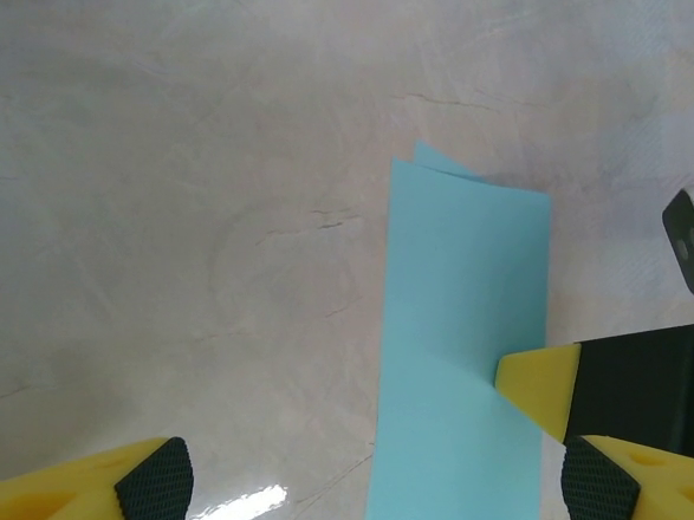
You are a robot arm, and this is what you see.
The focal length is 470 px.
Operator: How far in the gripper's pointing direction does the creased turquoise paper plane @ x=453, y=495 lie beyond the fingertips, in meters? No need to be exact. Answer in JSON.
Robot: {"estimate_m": 0.07}
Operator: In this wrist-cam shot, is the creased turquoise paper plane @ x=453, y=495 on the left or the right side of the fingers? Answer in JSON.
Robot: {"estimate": "right"}
